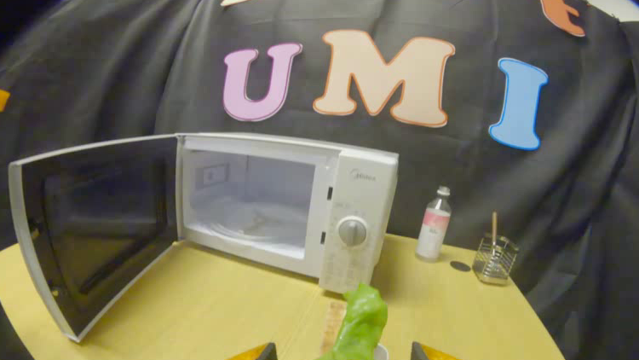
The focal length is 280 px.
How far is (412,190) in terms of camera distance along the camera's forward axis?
0.69 meters

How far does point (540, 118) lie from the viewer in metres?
0.55

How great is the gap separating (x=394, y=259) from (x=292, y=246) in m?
0.24

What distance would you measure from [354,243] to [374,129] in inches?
16.42

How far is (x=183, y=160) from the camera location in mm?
463

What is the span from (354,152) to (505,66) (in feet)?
1.92

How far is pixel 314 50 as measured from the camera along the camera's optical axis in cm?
72.1

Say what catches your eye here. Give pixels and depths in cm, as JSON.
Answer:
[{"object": "small plastic bottle", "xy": [434, 224], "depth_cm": 55.5}, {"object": "green lettuce leaf", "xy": [347, 354], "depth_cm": 13.3}, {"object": "wooden tabletop", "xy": [210, 315], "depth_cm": 30.9}, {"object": "white microwave oven", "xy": [313, 204], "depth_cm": 41.6}]

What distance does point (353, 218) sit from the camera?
0.38 m

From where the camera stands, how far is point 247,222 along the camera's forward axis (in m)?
0.55

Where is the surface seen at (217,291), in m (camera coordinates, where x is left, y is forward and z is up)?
(0.163, 0.367, -0.185)

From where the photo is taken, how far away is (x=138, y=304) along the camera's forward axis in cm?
29.4

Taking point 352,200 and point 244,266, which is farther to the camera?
point 244,266

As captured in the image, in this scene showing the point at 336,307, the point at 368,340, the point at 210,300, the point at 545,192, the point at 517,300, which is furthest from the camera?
the point at 545,192

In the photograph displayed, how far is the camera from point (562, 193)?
1.797 ft

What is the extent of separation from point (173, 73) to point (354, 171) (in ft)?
2.87

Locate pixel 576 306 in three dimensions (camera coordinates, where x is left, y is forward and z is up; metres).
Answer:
(-0.868, 0.506, -0.421)

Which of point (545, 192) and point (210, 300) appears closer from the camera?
point (210, 300)
